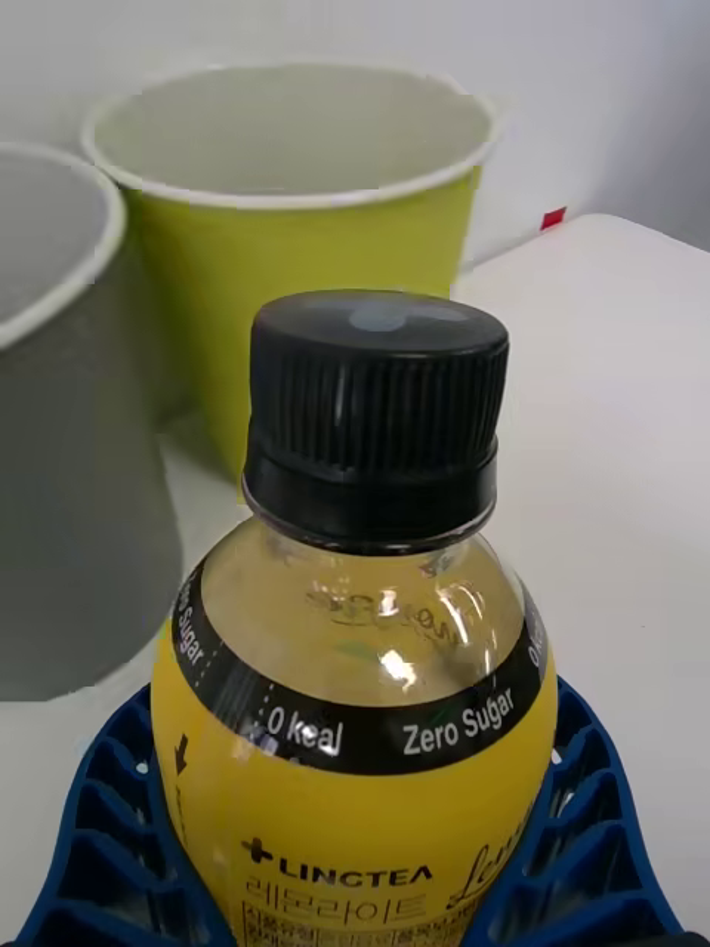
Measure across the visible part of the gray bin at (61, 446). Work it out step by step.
Real size: about 26.5 cm
Edge pixels: (91, 167), (91, 684)
Size in the image = 684 - 167 = 517 px
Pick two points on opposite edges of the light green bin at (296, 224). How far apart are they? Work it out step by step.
Real size: about 16.7 cm
Edge pixels: (161, 296), (484, 156)
Size in the image = sqrt((484 - 161)^2 + (296 - 156)^2) = 352 px
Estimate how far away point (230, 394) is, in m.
0.33
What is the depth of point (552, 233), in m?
0.69
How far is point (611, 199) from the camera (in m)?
0.74
